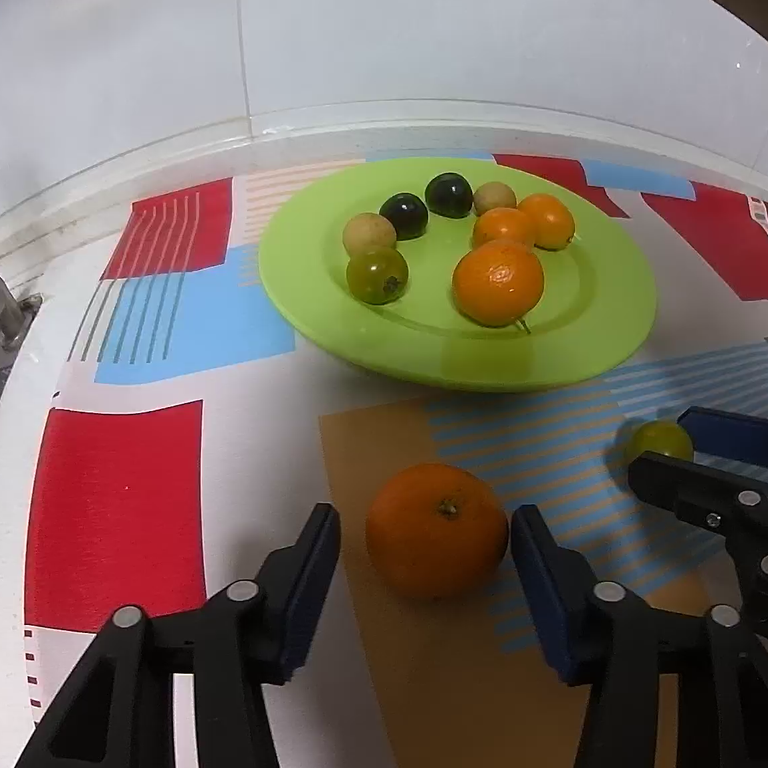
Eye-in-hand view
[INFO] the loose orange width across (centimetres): 3.9
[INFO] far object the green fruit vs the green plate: green plate
